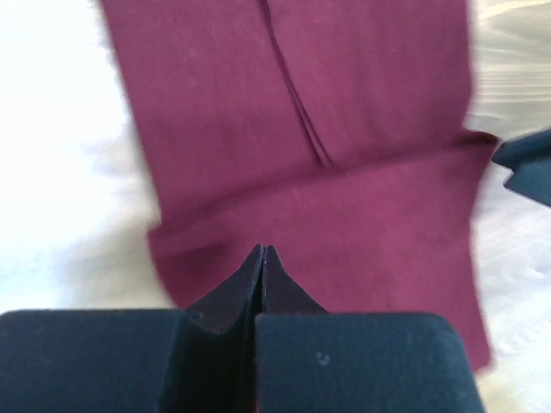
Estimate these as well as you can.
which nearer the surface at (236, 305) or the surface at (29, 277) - The surface at (236, 305).
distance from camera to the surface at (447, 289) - 10.3 inches.
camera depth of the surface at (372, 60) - 8.1 inches.
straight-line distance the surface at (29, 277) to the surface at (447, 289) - 10.6 inches.
